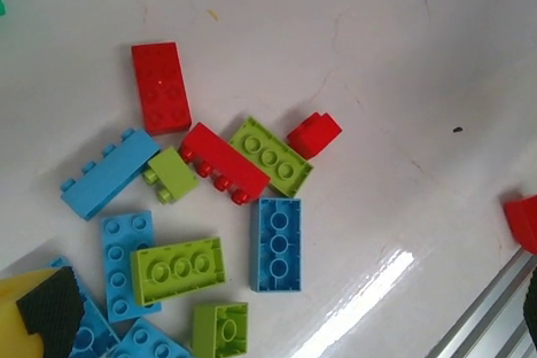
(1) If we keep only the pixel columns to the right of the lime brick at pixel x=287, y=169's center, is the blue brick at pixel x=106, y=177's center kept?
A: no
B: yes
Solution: A: no
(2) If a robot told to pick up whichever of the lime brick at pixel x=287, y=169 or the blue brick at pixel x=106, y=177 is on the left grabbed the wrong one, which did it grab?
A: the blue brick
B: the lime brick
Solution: B: the lime brick
